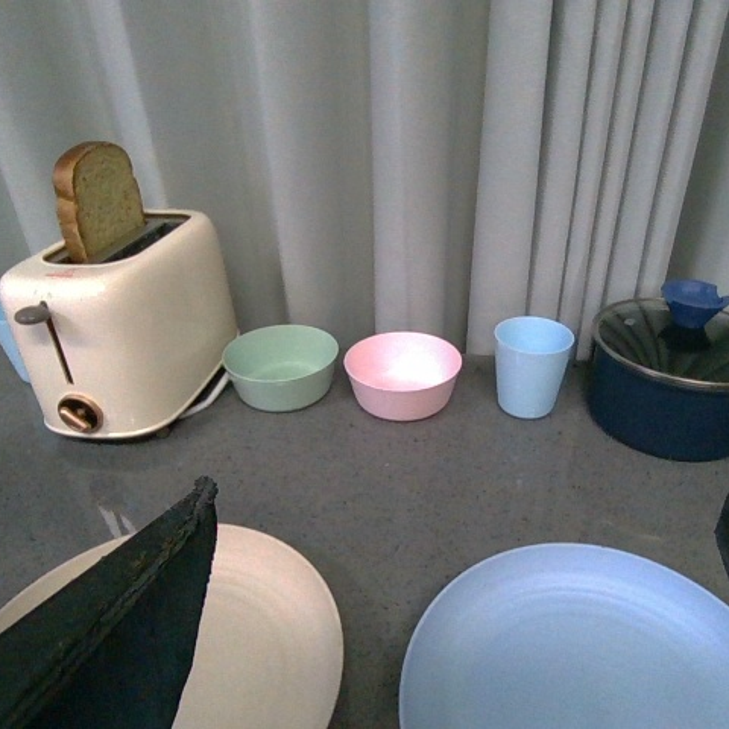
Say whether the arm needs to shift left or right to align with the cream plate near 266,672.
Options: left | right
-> left
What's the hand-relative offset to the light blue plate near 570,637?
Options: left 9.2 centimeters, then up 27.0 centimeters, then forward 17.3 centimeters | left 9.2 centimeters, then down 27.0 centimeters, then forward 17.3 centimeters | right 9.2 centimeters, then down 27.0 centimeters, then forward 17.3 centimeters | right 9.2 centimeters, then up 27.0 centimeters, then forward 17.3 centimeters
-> right 9.2 centimeters, then down 27.0 centimeters, then forward 17.3 centimeters
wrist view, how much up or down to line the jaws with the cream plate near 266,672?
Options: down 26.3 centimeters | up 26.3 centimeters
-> down 26.3 centimeters
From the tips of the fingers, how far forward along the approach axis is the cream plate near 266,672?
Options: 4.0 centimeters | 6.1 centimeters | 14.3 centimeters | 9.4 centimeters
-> 14.3 centimeters
